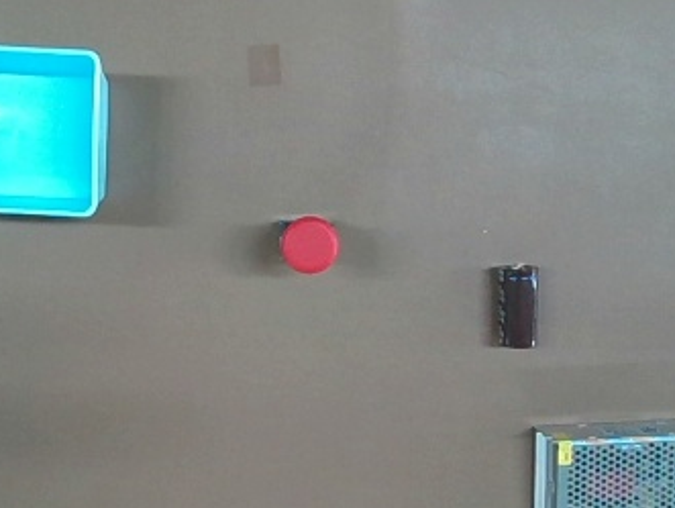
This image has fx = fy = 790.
Measured from the camera, the point at (402, 380) is 62.3 centimeters away.
Measured from the camera, the point at (478, 43) is 60.6 centimeters away.
The real-world distance between the point at (549, 455) and the point at (321, 260) is approximately 25.0 centimeters.
The distance between the camera and the point at (229, 180) comes out to 59.5 centimeters.
When the point at (321, 260) and the point at (574, 407) are compared by distance to the camera, the closer is the point at (321, 260).
